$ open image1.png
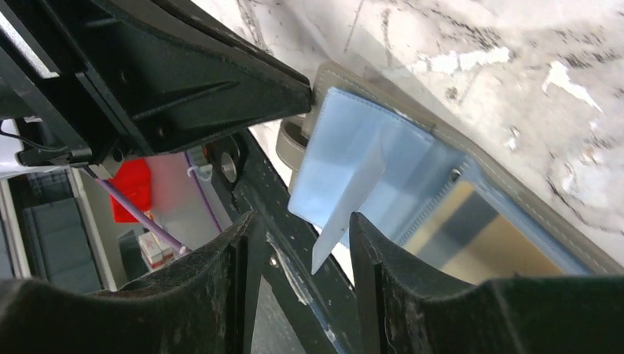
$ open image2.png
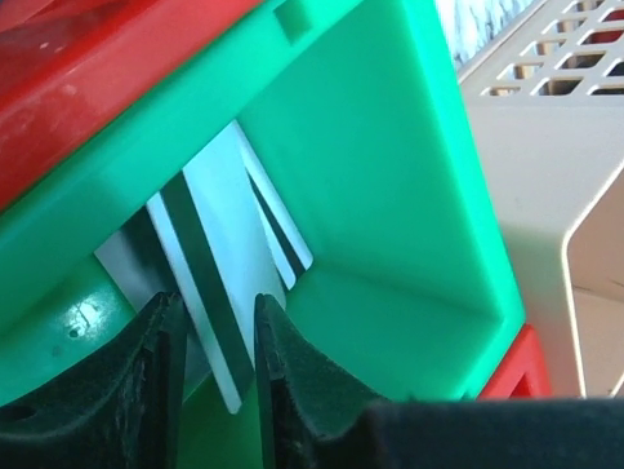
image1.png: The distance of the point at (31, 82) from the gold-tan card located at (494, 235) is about 18.1 cm.
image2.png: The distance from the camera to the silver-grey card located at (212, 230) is 16.9 cm.
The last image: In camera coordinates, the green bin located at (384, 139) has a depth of 14.1 cm.
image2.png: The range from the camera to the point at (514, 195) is 17.5 cm.
